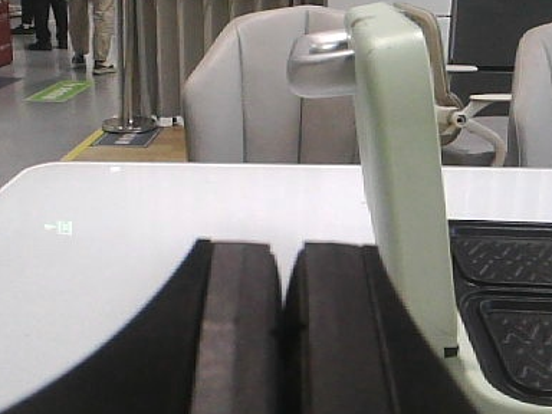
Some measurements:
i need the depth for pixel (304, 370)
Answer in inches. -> 3.4
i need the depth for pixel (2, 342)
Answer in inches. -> 20.9
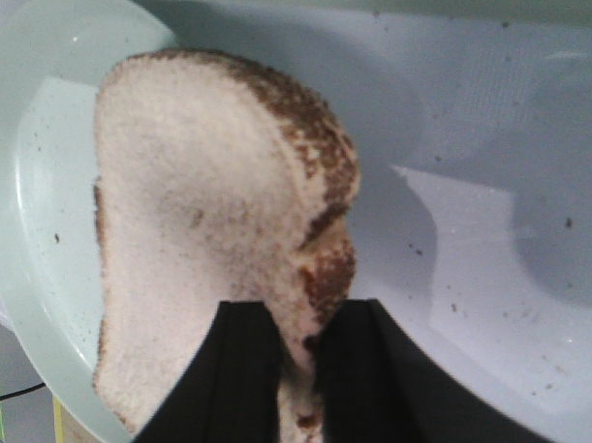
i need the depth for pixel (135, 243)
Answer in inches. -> 5.9
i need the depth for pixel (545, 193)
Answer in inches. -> 4.7
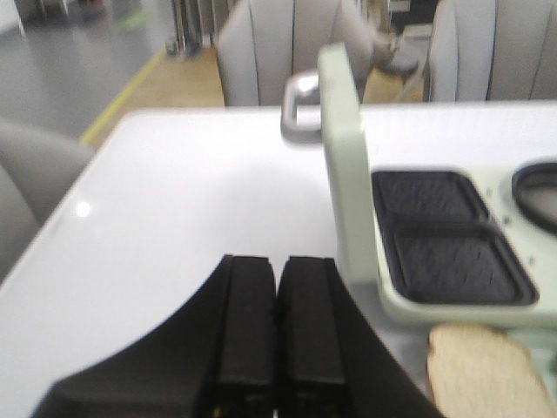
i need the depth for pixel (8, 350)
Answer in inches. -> 17.6
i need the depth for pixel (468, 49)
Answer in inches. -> 50.4
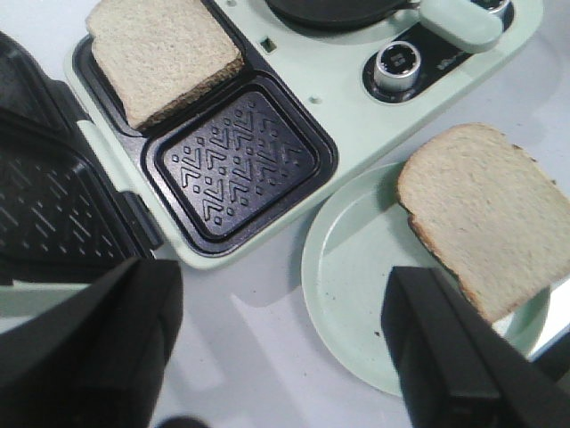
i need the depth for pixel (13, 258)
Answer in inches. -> 7.6
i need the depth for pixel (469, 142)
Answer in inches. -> 13.5
